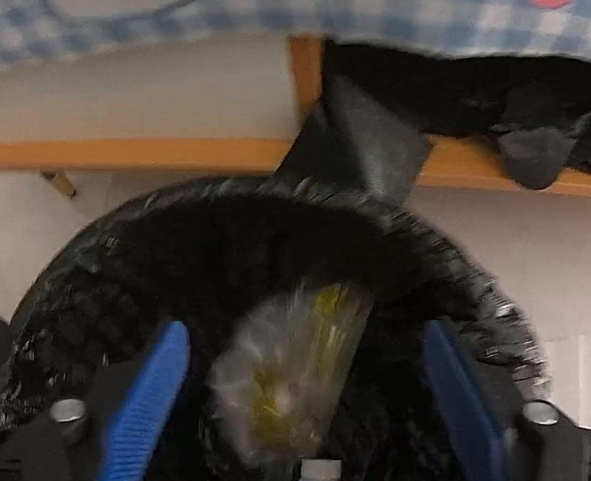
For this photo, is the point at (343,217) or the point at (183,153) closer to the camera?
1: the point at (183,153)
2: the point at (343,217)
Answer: 2
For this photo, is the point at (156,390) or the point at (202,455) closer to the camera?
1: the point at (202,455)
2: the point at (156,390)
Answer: 2
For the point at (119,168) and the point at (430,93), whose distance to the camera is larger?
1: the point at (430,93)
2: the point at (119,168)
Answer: 2
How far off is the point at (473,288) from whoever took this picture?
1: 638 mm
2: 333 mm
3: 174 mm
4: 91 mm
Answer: 3
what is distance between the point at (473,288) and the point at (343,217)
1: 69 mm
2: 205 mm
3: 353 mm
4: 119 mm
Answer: 1
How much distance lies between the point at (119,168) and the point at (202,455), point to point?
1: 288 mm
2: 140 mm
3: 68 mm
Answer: 1
